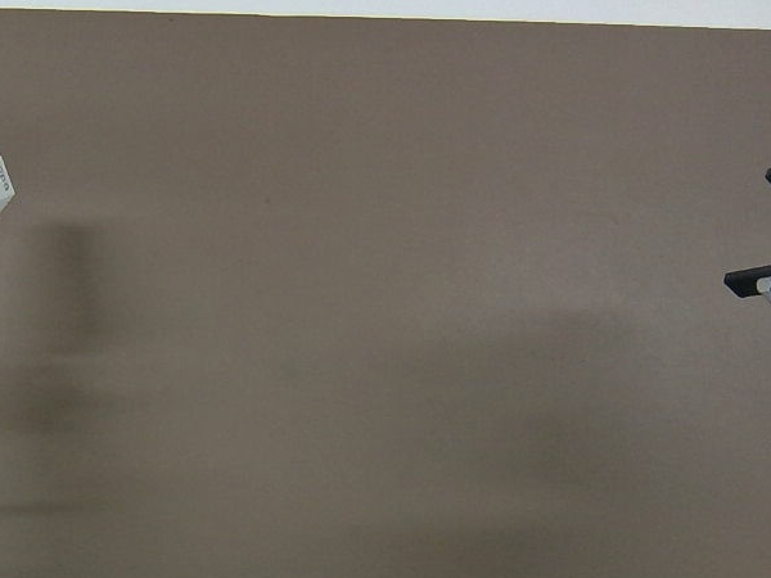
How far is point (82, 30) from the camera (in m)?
0.884
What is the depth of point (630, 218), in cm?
87.6
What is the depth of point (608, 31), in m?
0.886
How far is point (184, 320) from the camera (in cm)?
86.2
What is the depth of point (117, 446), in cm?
84.8
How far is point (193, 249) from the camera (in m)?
0.873
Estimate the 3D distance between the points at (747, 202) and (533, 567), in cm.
42.5
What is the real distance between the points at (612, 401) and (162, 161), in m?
0.503
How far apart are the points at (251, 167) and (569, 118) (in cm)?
32.5
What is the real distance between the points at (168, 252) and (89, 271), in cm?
8.1
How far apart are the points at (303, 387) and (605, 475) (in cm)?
30.5
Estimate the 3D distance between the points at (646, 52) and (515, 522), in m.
0.494
